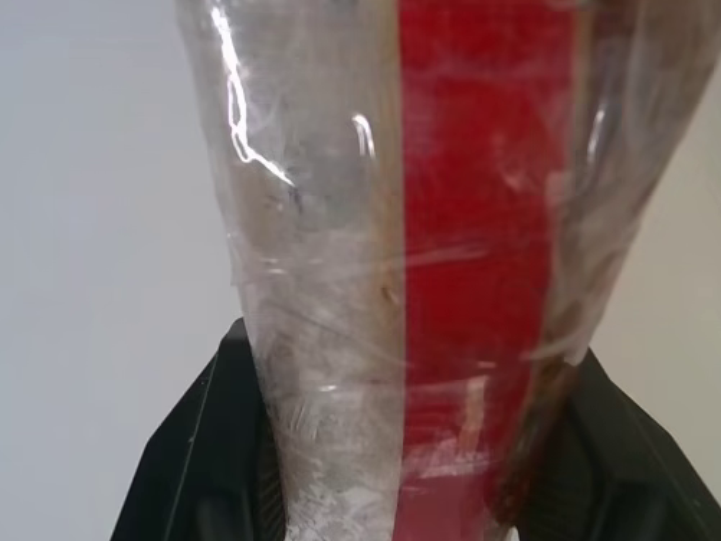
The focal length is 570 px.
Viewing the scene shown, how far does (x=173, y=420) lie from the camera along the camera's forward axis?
0.066 meters

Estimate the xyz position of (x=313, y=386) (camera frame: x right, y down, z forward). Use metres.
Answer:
(-0.005, 0.013, 0.065)

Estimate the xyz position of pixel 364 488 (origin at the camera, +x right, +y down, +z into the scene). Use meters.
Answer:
(0.001, 0.027, 0.069)

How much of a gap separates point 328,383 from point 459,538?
0.029 metres

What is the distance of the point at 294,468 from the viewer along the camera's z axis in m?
0.071

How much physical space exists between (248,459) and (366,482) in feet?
0.052

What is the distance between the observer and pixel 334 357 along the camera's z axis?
0.207 feet

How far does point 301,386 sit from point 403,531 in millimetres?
24

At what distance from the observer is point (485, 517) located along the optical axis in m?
0.073

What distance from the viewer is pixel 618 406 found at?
67 mm

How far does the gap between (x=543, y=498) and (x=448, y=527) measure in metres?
0.012

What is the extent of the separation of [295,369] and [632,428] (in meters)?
0.039

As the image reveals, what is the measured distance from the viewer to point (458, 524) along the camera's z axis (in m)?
0.072

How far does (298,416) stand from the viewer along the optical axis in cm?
6.7

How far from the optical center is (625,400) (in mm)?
69

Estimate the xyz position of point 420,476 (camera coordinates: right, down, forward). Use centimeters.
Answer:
(0.7, 2.5, 6.8)

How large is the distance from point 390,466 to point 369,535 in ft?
0.042

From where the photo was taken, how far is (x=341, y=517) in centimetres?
7.3
